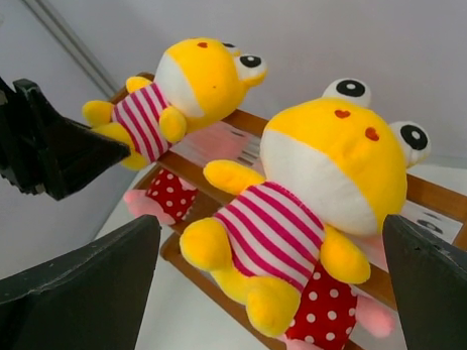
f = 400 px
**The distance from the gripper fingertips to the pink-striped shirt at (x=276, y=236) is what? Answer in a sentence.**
Right now, the pink-striped shirt at (x=276, y=236) is 0.125 m from the gripper tips.

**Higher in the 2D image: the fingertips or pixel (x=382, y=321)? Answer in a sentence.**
In the 2D image, the fingertips appear higher than pixel (x=382, y=321).

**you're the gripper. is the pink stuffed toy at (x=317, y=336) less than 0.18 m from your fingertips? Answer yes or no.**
No.

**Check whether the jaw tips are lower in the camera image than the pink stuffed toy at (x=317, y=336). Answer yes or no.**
No.

